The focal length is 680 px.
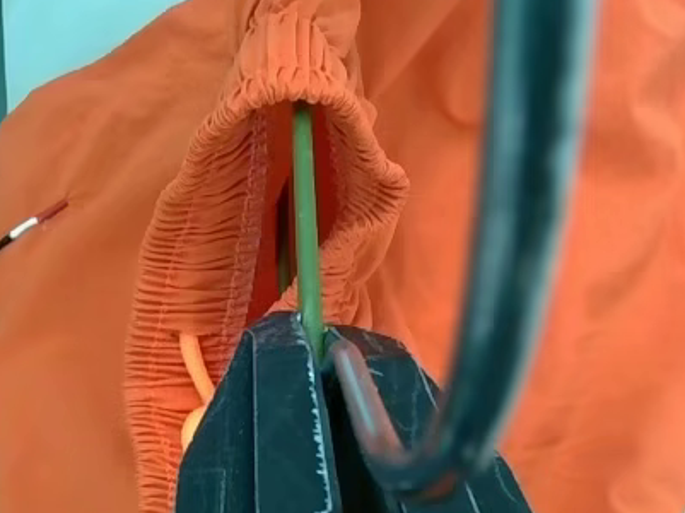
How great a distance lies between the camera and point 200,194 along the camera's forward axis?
0.119 metres

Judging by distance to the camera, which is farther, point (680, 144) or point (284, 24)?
point (680, 144)

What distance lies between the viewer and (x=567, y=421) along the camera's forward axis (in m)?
0.215

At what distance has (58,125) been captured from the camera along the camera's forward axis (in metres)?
0.245

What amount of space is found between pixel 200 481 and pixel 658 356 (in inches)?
7.94

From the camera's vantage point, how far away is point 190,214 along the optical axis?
0.397 feet

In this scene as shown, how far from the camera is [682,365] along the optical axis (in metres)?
0.227

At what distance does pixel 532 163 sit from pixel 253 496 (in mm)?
40

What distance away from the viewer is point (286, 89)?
0.105 meters

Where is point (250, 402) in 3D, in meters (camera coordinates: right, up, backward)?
(-0.010, -0.015, -0.070)

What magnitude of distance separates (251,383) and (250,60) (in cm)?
5.8

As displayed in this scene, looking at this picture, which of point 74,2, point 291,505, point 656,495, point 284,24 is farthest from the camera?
point 74,2

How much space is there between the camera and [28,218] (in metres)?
0.233

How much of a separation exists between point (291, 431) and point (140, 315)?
72 mm

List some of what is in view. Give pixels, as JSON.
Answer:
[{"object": "thin grey-olive wire hanger", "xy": [304, 216]}]

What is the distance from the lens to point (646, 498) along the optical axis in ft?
0.682

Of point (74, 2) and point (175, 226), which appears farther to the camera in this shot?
point (74, 2)

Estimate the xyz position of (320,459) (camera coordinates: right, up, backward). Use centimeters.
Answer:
(-0.2, -2.0, -6.5)
